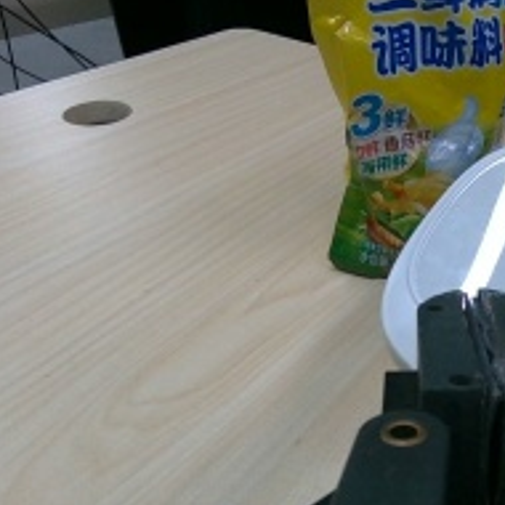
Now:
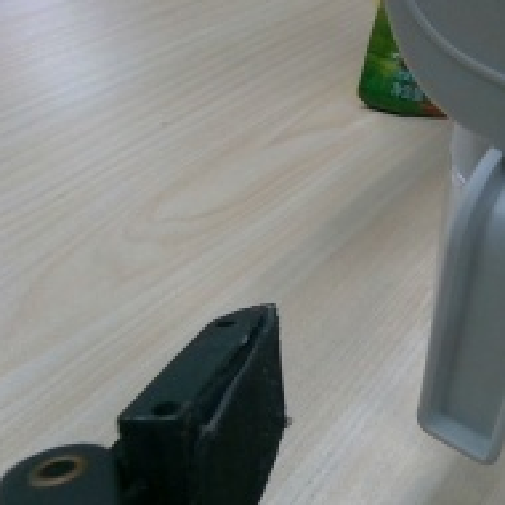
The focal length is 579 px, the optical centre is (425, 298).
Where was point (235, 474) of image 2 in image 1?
on the gripper
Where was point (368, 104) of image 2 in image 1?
[338, 267]
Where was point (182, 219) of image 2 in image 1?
[159, 400]
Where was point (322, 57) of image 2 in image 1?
[299, 210]
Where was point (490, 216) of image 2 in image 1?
out of view
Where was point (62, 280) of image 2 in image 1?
[44, 473]
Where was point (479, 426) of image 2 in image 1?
out of view
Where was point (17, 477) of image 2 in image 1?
on the gripper
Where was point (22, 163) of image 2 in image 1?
[12, 339]
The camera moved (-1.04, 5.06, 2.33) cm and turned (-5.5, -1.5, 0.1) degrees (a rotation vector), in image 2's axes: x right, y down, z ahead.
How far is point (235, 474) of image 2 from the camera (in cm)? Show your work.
Match in image 1: it moves with the camera, so can't triangulate
Estimated depth ≈ 8.0 cm
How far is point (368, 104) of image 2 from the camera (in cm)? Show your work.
Match in image 1: (338, 267)
Lens distortion: small
Without the rotation = (338, 267) rotated by (5.5, 1.5, -0.1) degrees = (353, 211)
Disparity in y = 211 - 104 = 107 px
Pixels from centre = 211 - 298 = -87 px
Depth = (focal length × move down - pixels from centre × move ahead) / disparity = (579 × 5.06 - (-87) × 2.33) / 107 = (2929.74 - (-202.71)) / 107 = 3132.45 / 107 = 29.3 cm
